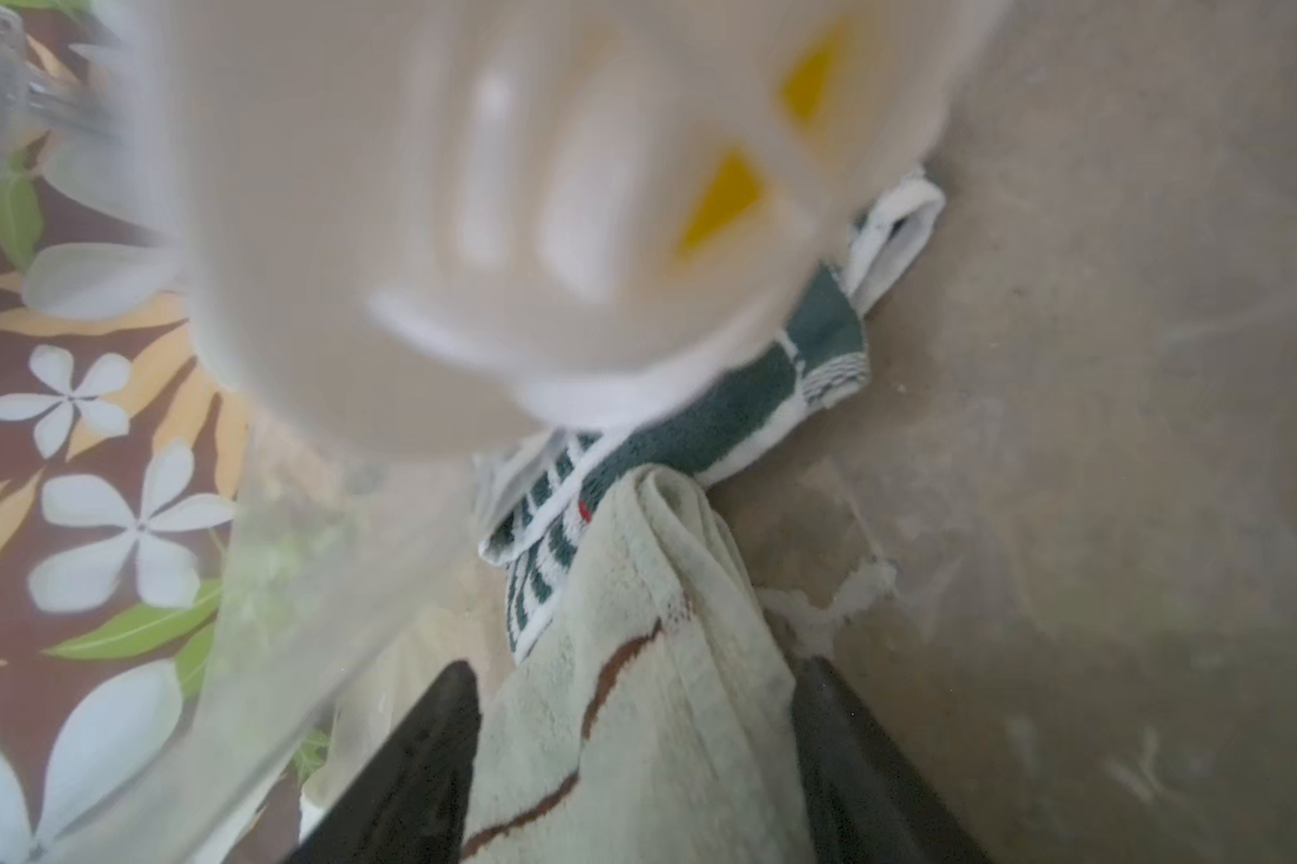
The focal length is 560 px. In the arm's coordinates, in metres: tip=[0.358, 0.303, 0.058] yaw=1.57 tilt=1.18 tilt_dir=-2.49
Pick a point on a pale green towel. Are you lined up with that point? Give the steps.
Pale green towel: pixel (641, 583)
Spot straight below the gripper: (708, 684)
Gap right in the image ≈ -0.017 m
Gap up in the image ≈ 0.017 m
Image right, in the arm's axes = (cos(yaw), sin(yaw)) = (cos(1.57), sin(1.57)) = (0.001, 1.000)
Image up, in the arm's axes = (-sin(yaw), cos(yaw)) = (-1.000, 0.001)
Move = gap right × image right + gap up × image up = -0.017 × (0.001, 1.000) + 0.017 × (-1.000, 0.001) = (-0.017, -0.017) m
Target = tip + move = (0.358, 0.303) + (-0.017, -0.017) = (0.341, 0.286) m
Distance to move = √((-0.017)² + (-0.017)²) = 0.024 m
Lined up (within 0.02 m)? 0.024 ≥ 0.02, so no
